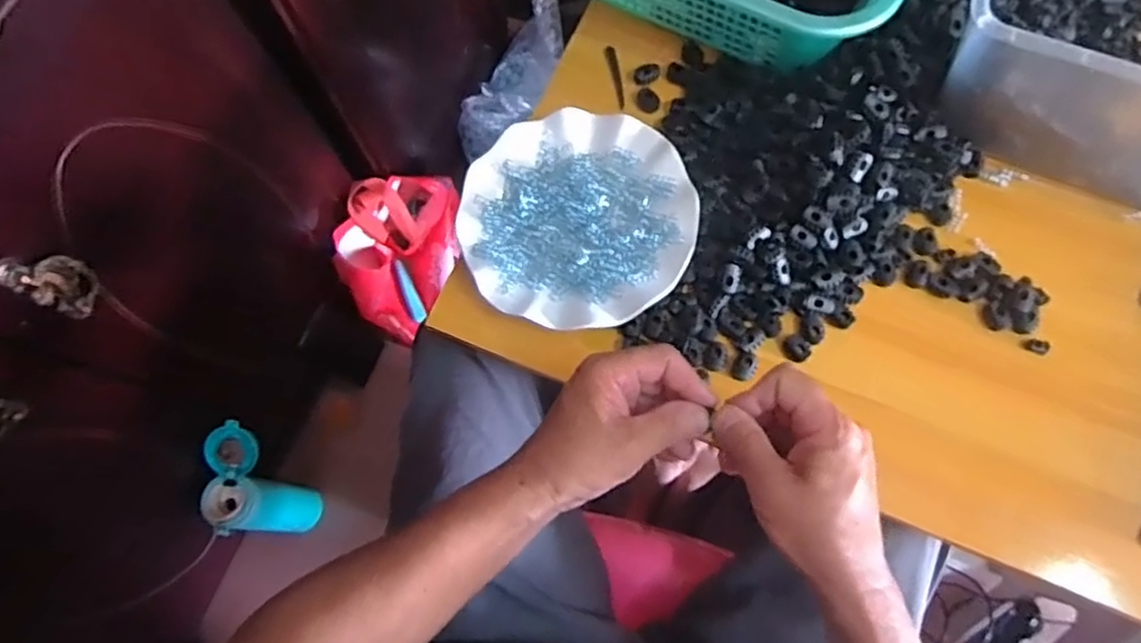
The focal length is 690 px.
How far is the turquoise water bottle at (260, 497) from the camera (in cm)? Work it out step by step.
Edge pixels: (199, 500), (324, 500)
Physical span ≈ 15.8 cm
Span in the image = 324 - 199 = 125 px
Depth = focal length * physical span / span in the image = 690 * 15.8 / 125 = 87.2 cm
